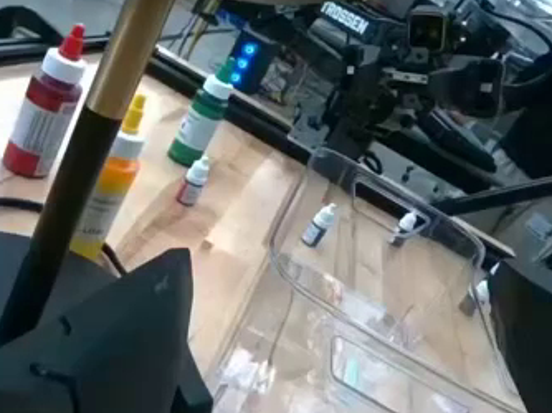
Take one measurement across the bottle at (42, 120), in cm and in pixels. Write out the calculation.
Real size ≈ 12.4 cm
Edges: (22, 174), (78, 26)
Size in pixels = √((78 − 22)² + (174 − 26)²) = 158 px
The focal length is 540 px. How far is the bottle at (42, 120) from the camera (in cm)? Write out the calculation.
Depth = focal length × real size / size in pixels = 540 × 12.4 / 158 = 42.4 cm
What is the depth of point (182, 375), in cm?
29.0
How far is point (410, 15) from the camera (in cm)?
60.7
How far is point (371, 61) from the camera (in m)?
0.641
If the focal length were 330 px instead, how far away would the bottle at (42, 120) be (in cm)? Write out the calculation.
Depth = focal length × real size / size in pixels = 330 × 12.4 / 158 = 25.9 cm
